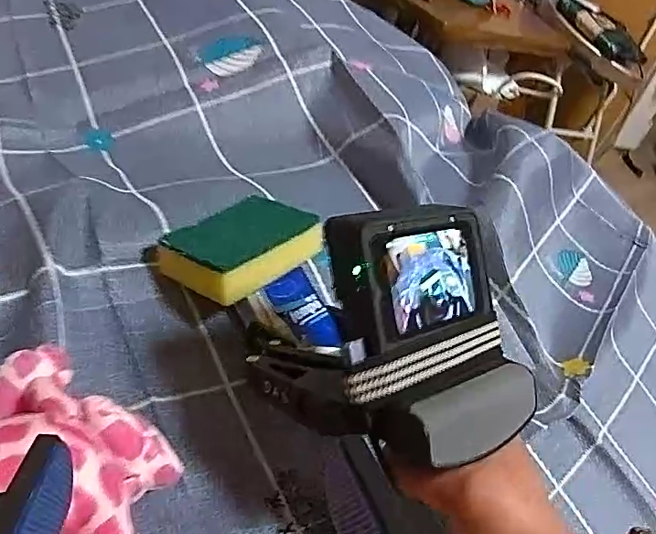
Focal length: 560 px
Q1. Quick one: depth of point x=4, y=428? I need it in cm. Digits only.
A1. 18.2

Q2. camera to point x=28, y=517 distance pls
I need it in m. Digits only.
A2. 0.082

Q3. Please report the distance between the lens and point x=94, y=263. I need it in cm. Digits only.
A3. 35.9

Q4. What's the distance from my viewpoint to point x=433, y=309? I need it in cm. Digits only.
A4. 26.2

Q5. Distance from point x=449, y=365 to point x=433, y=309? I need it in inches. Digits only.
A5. 1.1

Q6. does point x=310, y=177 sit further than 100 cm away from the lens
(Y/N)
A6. N

